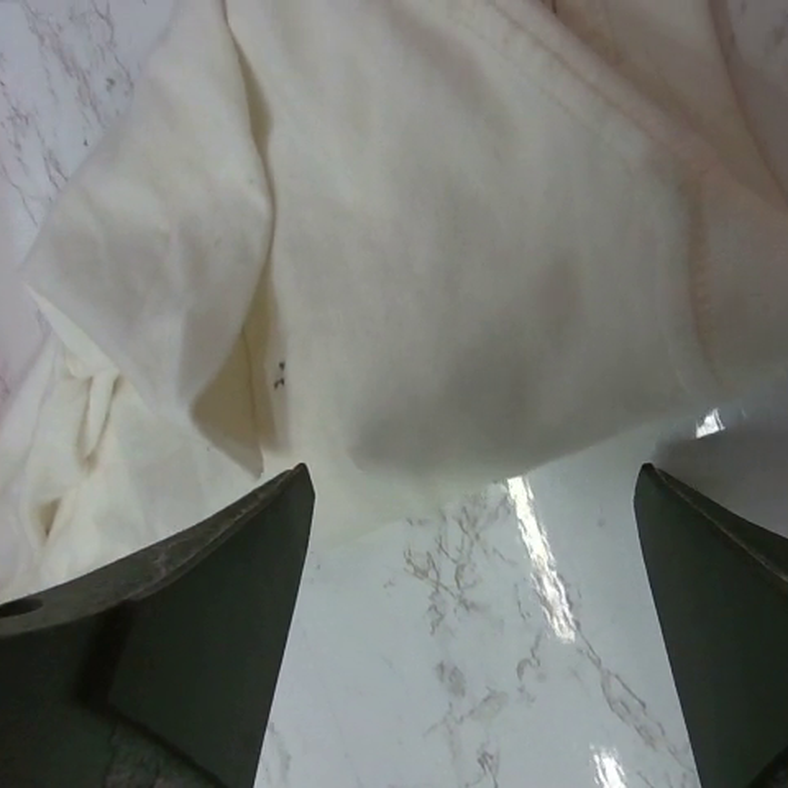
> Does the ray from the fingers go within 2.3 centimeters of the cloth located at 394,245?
no
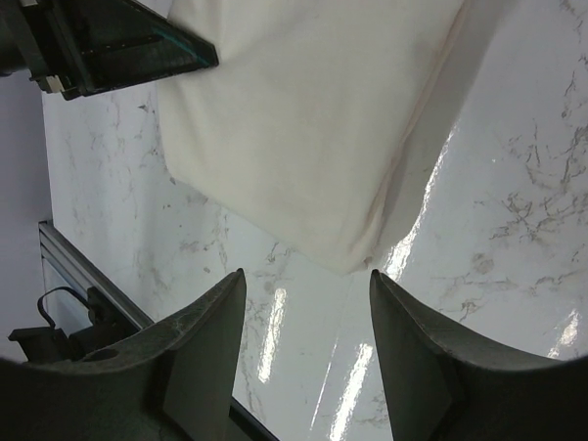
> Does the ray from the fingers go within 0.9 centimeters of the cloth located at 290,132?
no
